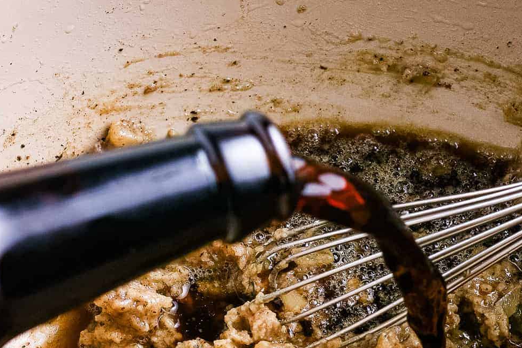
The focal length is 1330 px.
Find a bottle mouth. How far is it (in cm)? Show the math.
Location: (251, 171)
Edge pixels: (237, 121), (266, 223)
Span in pixels = √((266 - 237)² + (223 - 121)²) = 106 px
True span ≈ 2.7 cm
Distance from the camera = focal length · true span / span in pixels = 1330 · 2.7 / 106 = 33.9 cm
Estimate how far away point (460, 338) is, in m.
0.495
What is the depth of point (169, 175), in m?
0.328
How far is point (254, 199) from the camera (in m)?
0.337
